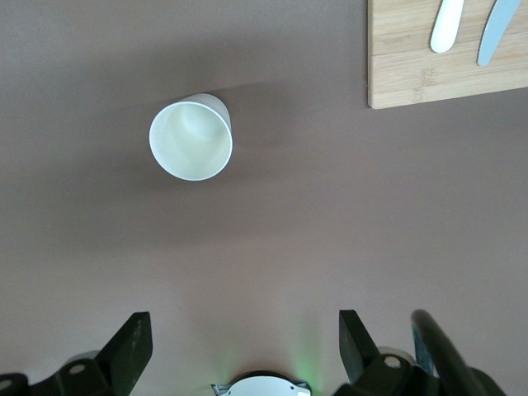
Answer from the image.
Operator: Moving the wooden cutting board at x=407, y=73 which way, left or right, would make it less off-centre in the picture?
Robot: left
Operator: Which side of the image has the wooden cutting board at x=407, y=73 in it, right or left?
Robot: right
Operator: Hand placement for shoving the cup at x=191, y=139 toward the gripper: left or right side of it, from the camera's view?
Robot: left
